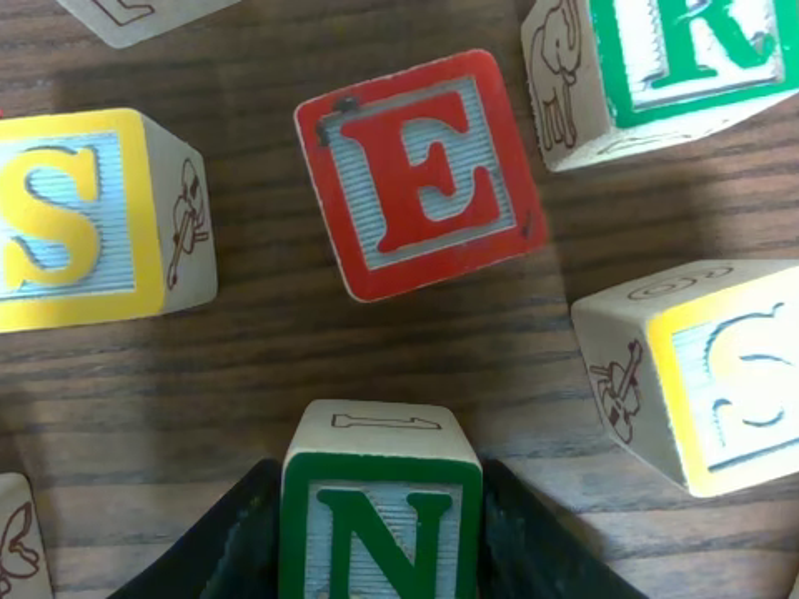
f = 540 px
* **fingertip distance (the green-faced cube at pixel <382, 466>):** 1.9 cm
